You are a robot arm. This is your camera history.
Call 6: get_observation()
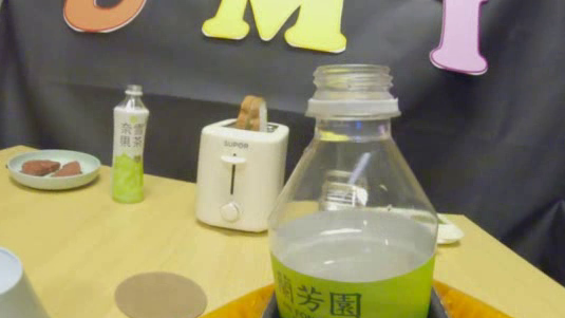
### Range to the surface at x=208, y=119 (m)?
~0.746 m.

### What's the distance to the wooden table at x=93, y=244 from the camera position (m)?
~0.377 m.

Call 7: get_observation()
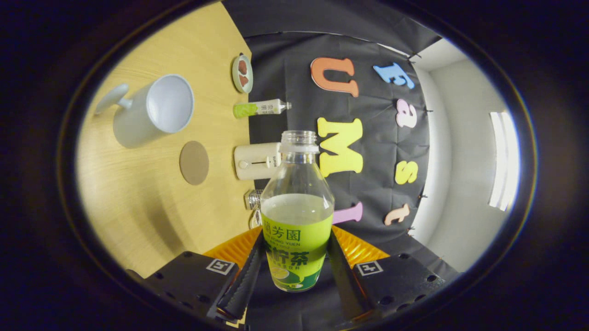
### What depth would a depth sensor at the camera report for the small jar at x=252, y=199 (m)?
~0.463 m.

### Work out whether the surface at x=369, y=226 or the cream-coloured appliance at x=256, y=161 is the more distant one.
The surface at x=369, y=226.

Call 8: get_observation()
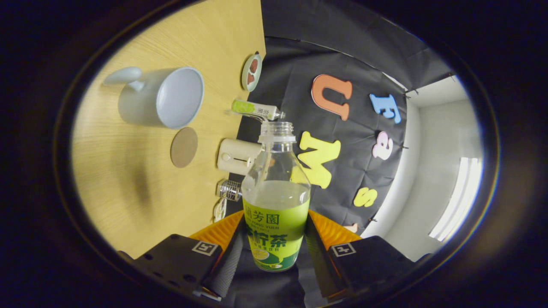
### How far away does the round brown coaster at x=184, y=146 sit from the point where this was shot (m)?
~0.229 m.

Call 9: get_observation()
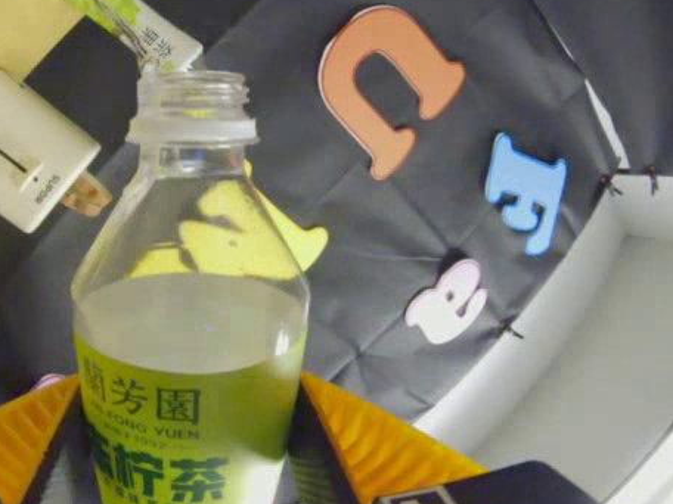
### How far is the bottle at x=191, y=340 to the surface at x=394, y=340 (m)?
~1.060 m.

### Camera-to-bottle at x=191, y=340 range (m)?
~0.096 m.

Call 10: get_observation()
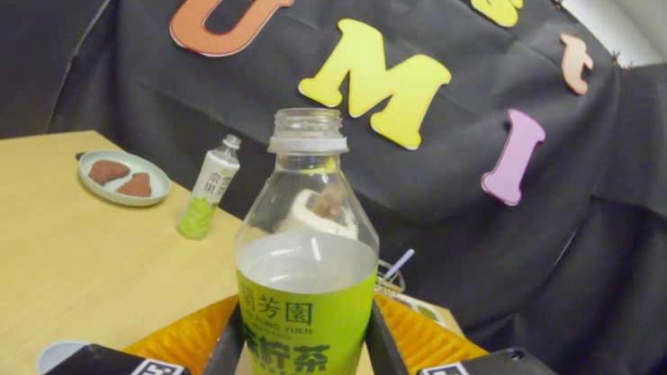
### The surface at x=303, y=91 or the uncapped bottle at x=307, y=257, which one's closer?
The uncapped bottle at x=307, y=257.

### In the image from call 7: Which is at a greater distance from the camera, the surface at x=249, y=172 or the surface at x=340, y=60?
The surface at x=340, y=60.

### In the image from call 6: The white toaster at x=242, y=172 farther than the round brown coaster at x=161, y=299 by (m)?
~0.174 m.

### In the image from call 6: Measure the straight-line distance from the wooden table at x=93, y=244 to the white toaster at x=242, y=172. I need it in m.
~0.237 m.

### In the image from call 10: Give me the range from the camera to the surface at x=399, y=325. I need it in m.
~0.109 m.

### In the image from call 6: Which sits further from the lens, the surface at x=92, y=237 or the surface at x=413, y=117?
The surface at x=413, y=117.

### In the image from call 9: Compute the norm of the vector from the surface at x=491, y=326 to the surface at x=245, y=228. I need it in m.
~1.311 m.

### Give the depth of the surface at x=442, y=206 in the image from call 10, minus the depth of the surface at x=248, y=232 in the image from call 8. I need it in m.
0.623 m.

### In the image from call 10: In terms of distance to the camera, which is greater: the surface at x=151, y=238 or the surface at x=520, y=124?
The surface at x=520, y=124.

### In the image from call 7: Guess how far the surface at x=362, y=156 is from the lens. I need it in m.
~0.813 m.

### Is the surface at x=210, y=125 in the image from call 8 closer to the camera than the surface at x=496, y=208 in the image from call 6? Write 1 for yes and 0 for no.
1

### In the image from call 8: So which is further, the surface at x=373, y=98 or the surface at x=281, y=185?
The surface at x=373, y=98.

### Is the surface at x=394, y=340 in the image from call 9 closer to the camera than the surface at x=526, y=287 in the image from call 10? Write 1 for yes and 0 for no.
0

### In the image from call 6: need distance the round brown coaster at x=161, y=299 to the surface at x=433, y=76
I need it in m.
~0.743 m.

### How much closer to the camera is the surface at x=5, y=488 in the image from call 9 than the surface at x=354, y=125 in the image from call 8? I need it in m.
0.709 m.

